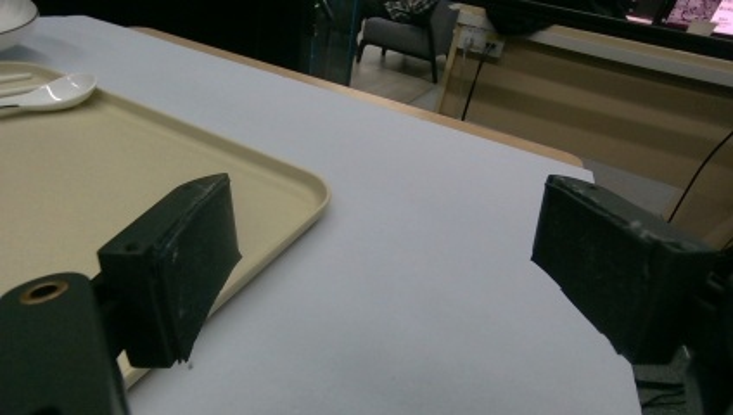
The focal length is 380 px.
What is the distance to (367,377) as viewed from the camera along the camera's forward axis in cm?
16.8

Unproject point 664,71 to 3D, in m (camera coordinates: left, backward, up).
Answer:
(-0.975, -1.217, 0.442)

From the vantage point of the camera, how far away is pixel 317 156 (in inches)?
13.20

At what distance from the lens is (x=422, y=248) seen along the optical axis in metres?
0.25

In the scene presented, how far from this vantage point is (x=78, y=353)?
50 mm

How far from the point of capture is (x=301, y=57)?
168.8 cm

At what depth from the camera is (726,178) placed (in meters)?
1.31

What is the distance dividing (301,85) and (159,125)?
21.2 cm

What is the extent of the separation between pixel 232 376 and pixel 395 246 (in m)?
0.13

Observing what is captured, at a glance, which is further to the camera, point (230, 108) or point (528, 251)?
point (230, 108)

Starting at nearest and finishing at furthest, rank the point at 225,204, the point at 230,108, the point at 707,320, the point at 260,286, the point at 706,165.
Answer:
the point at 707,320
the point at 225,204
the point at 260,286
the point at 230,108
the point at 706,165

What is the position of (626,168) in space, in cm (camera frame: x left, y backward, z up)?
(-100.2, -143.3, 14.8)

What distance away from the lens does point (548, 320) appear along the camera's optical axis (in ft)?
0.70

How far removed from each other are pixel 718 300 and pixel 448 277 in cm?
16.9

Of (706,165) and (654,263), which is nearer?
(654,263)

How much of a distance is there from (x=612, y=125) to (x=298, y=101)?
1373mm

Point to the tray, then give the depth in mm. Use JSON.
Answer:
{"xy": [104, 163], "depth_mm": 270}

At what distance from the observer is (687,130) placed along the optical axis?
129.5cm

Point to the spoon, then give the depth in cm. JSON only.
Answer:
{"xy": [52, 92], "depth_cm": 32.6}
